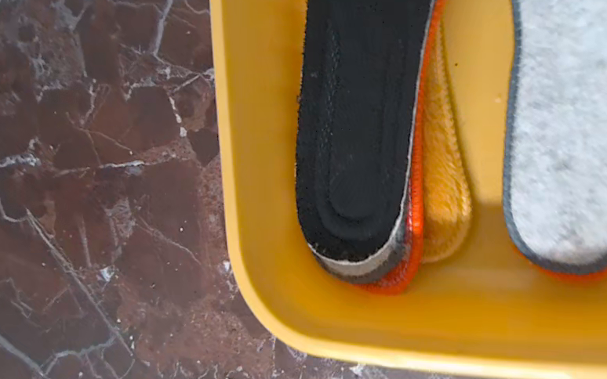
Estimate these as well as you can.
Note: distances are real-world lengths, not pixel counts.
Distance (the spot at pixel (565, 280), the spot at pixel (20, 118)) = 42.2 cm
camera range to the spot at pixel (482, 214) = 27.1 cm
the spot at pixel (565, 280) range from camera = 24.3 cm
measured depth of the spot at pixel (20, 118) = 47.7 cm
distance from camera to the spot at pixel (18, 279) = 49.3 cm
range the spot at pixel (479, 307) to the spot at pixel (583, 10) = 14.1 cm
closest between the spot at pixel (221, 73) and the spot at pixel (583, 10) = the spot at pixel (583, 10)
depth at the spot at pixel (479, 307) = 25.4 cm
